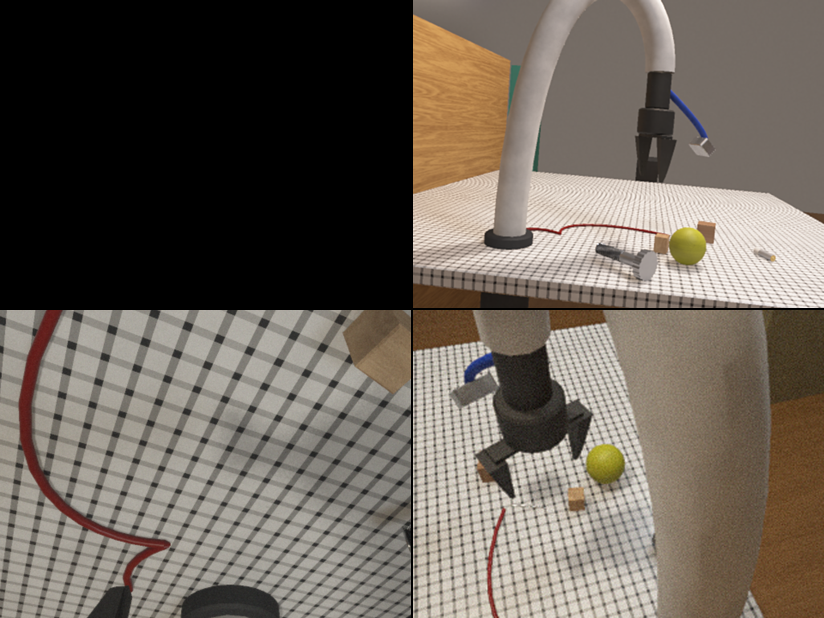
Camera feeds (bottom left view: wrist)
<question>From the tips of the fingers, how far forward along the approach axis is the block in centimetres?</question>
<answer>Around 10.2 centimetres.</answer>
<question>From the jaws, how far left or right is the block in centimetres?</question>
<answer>Right 4.5 centimetres.</answer>
